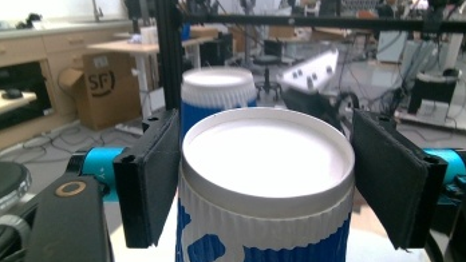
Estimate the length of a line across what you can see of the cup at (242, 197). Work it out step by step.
Physical size ~ 5.2 cm
Edge pixels: (178, 197), (352, 197)
Apparent size = 352 - 178 = 174 px
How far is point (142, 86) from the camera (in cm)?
226.2
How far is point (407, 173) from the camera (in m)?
0.071
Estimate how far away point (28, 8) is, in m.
2.592
